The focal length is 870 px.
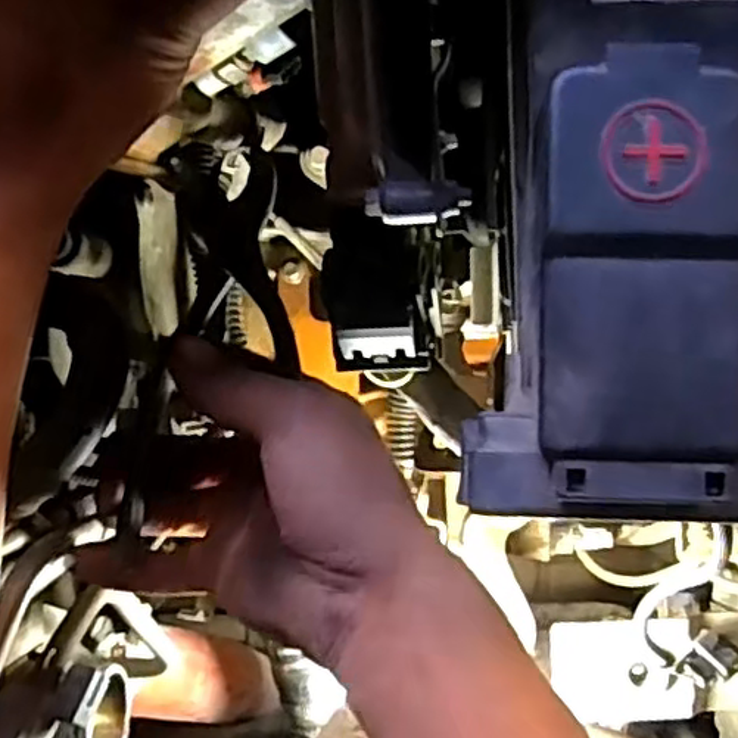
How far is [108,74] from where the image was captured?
0.26 meters

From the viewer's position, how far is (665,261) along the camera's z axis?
0.18 metres

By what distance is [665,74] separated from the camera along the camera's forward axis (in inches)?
6.91

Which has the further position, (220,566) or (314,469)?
(220,566)

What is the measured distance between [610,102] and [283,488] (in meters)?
0.16

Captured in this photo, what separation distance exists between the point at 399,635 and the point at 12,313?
0.15 meters

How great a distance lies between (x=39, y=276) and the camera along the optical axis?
0.902ft

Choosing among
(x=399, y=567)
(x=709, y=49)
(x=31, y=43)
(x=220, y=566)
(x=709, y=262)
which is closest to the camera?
(x=709, y=262)

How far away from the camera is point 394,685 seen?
0.909 feet

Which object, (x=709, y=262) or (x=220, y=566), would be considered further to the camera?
(x=220, y=566)

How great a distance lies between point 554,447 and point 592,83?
7.7cm

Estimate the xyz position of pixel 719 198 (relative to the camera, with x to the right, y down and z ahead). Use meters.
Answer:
(0.073, -0.036, 0.174)

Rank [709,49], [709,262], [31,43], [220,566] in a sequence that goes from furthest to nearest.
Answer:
[220,566] > [31,43] > [709,49] > [709,262]

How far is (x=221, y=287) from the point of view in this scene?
1.251ft

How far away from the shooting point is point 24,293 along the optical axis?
27.1 cm

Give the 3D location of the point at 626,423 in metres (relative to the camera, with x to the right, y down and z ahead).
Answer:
(0.054, 0.011, 0.177)

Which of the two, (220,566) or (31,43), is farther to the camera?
(220,566)

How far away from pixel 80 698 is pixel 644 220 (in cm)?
29.5

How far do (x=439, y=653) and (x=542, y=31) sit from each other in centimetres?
18.4

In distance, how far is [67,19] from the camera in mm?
252

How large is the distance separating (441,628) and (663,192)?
0.520ft

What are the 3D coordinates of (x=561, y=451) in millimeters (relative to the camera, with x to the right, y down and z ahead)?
(41, 17, 180)

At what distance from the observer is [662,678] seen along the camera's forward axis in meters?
0.48
